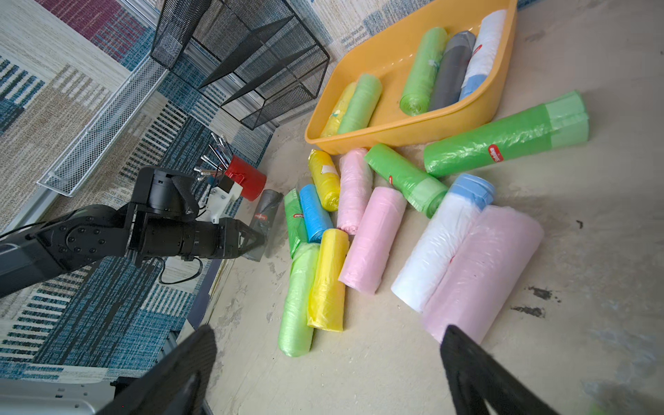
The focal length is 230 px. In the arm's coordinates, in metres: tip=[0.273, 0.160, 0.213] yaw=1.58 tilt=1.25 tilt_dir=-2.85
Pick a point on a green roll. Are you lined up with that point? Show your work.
Green roll: at (552, 126)
Where the gripper would land if it went straight down: (470, 379)
Offset right in the picture: about 0.150 m
Offset up in the picture: about 0.180 m
Picture right, in the arm's axes = (cos(yaw), sin(yaw)) = (cos(1.58), sin(1.58)) = (-0.009, 1.000)
Picture up, in the arm's axes = (-sin(yaw), cos(yaw)) = (-1.000, -0.009)
Move = offset right * picture right + offset up * picture up = 0.150 * (-0.009, 1.000) + 0.180 * (-1.000, -0.009) = (-0.181, 0.148) m
New position = tip + move = (0.273, 0.160) + (-0.181, 0.148) = (0.092, 0.308) m
Length of the move = sqrt((-0.181)^2 + 0.148^2) = 0.234 m
Lined up (within 0.02 m)? 0.234 >= 0.02, so no
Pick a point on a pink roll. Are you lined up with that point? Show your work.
Pink roll: at (501, 242)
Where the gripper would land if it went straight down: (470, 379)
Offset right in the picture: about 0.069 m
Offset up in the picture: about 0.086 m
Picture right, in the arm's axes = (cos(yaw), sin(yaw)) = (cos(1.58), sin(1.58)) = (-0.009, 1.000)
Picture up, in the arm's axes = (-sin(yaw), cos(yaw)) = (-1.000, -0.009)
Move = offset right * picture right + offset up * picture up = 0.069 * (-0.009, 1.000) + 0.086 * (-1.000, -0.009) = (-0.087, 0.068) m
New position = tip + move = (0.273, 0.160) + (-0.087, 0.068) = (0.186, 0.228) m
Length of the move = sqrt((-0.087)^2 + 0.068^2) = 0.110 m
Lined up (within 0.02 m)? 0.110 >= 0.02, so no
